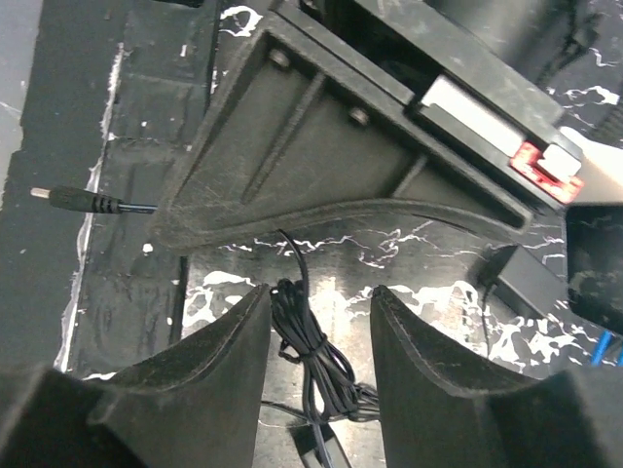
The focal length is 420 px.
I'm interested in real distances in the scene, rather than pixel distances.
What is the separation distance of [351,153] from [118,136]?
0.231 meters

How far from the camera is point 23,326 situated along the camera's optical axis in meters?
0.273

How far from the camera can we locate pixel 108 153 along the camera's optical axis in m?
0.300

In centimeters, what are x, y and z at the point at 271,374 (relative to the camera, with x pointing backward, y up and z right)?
(-29.1, -9.7, -2.8)

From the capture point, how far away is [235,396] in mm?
90

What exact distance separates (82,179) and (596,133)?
295 mm

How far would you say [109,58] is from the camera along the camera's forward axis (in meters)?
0.308

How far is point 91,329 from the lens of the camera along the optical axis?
28.1 cm

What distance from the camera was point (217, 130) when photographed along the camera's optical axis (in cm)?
13.5

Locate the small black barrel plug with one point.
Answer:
(78, 202)

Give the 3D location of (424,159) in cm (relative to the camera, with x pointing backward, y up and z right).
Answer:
(-12.4, 2.2, 3.4)

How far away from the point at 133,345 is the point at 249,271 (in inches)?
3.56

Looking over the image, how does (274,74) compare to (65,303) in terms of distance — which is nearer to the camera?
(274,74)

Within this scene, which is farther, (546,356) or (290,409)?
(546,356)

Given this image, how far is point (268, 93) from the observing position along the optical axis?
132mm

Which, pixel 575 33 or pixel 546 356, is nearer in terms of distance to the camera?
pixel 575 33

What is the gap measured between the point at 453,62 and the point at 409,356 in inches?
2.94

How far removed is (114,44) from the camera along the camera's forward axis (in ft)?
1.020
